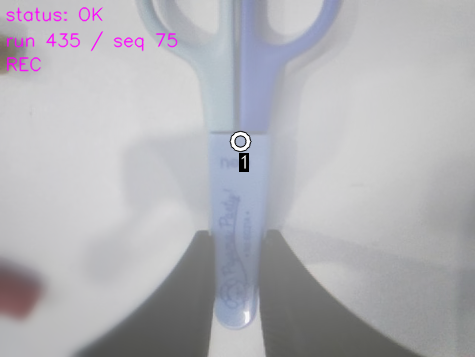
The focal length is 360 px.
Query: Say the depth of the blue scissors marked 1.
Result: approx. 10.0 centimetres
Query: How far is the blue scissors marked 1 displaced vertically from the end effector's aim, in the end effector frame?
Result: 3.8 centimetres up
